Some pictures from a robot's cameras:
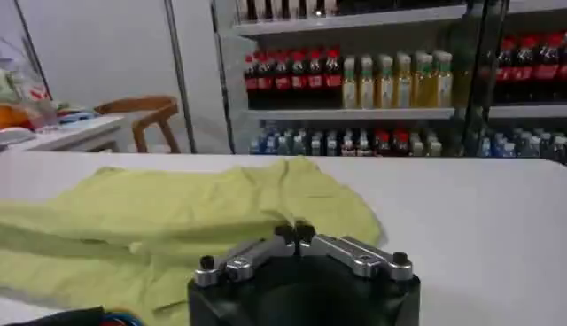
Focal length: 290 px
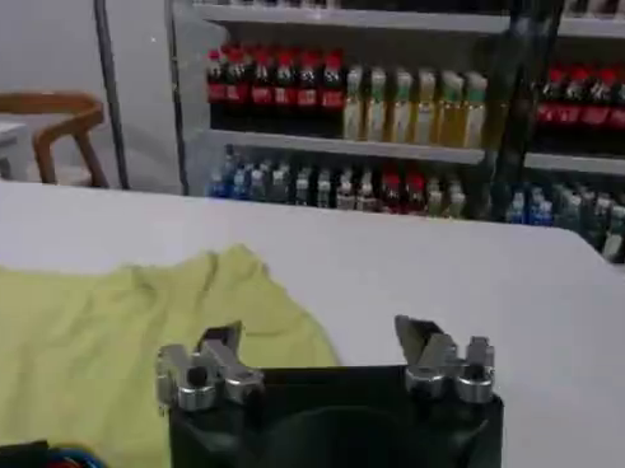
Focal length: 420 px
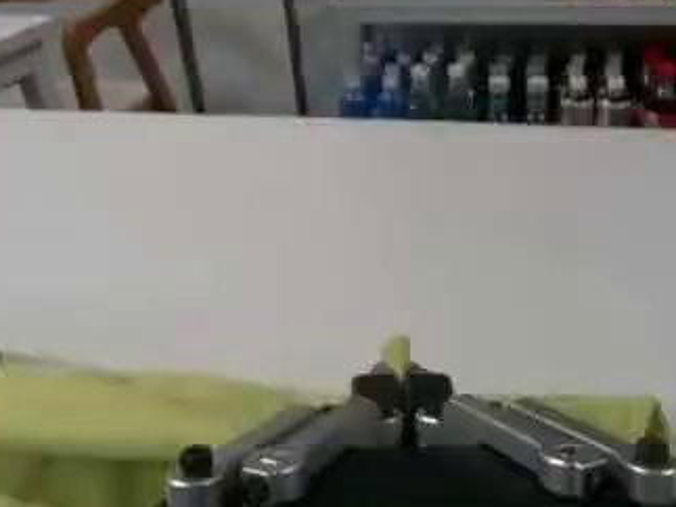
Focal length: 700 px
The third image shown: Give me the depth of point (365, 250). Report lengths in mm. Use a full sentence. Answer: Seen from the camera, point (365, 250) lies at a depth of 443 millimetres.
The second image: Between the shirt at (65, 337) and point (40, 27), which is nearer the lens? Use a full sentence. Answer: Of point (40, 27) and the shirt at (65, 337), nearest the camera position is the shirt at (65, 337).
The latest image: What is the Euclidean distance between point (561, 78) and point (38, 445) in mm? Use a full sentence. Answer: Point (561, 78) and point (38, 445) are 1238 millimetres apart.
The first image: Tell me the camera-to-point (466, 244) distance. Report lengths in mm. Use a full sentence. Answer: The camera is separated from point (466, 244) by 311 millimetres.
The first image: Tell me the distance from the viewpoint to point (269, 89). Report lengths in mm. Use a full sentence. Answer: Point (269, 89) is at a depth of 1296 millimetres.
